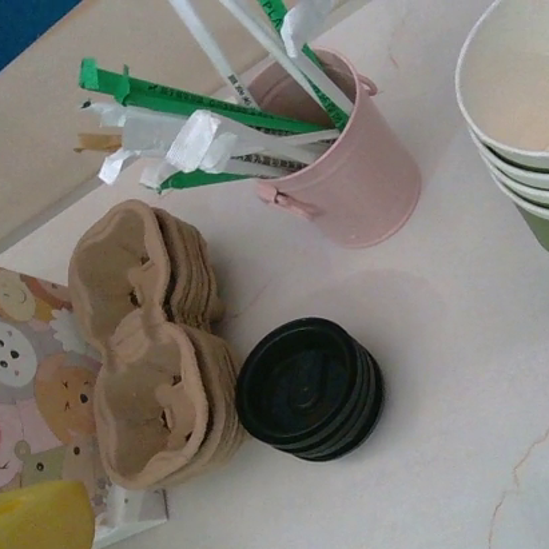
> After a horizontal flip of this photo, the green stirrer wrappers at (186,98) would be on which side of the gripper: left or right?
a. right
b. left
a
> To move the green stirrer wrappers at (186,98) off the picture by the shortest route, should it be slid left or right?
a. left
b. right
a
